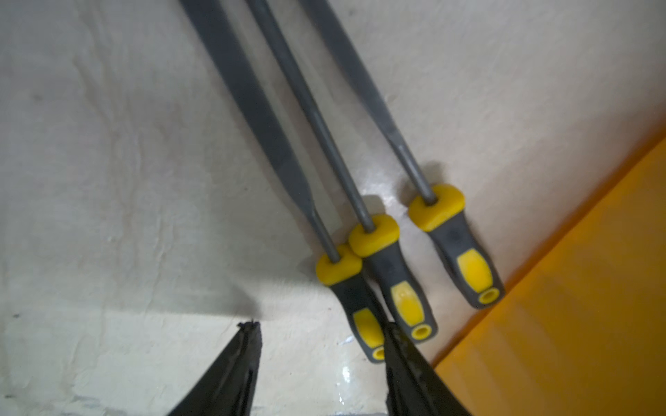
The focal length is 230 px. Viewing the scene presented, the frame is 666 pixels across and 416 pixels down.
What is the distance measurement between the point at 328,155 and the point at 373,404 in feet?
0.550

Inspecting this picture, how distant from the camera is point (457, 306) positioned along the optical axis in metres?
0.115

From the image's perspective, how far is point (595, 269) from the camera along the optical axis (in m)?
0.083

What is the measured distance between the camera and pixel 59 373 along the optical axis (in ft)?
0.340

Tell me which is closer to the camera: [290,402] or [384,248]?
[384,248]

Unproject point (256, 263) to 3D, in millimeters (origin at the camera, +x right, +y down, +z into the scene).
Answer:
(-25, 21, 87)

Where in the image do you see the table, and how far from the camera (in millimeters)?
(108,181), 67 millimeters

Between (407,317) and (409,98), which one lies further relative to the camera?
(407,317)

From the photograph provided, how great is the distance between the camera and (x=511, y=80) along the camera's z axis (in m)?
0.067

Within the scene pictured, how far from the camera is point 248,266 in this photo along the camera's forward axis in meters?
0.087

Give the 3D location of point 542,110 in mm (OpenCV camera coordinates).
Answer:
(68, -27, 72)

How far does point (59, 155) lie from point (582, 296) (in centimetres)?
17.0

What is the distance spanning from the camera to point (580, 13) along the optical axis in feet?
0.199

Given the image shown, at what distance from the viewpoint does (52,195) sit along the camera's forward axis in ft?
0.219

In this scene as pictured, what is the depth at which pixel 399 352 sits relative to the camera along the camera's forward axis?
8.1cm

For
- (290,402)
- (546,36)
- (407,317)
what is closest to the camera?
(546,36)

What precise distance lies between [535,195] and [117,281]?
157 mm
